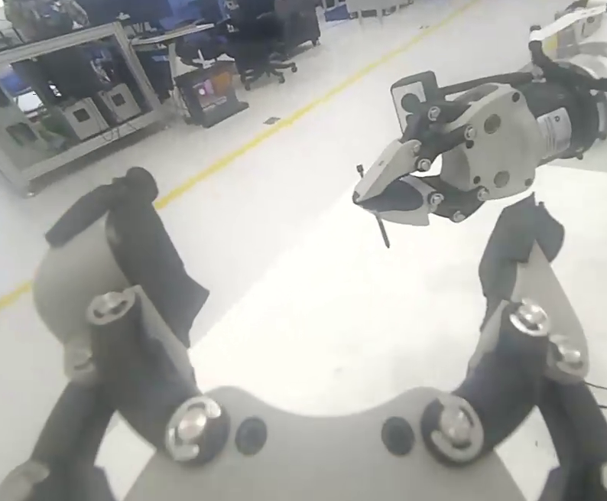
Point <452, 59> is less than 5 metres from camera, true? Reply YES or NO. YES
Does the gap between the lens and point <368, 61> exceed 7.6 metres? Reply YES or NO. NO
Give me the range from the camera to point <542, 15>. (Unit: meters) Roughly 2.92 metres from the viewpoint.
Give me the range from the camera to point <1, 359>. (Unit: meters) I'd estimate 1.52 metres.
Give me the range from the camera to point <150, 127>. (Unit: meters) 3.20 metres.
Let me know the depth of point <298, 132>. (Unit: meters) Maybe 2.40 metres.
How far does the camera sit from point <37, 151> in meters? Looks like 2.62 metres.
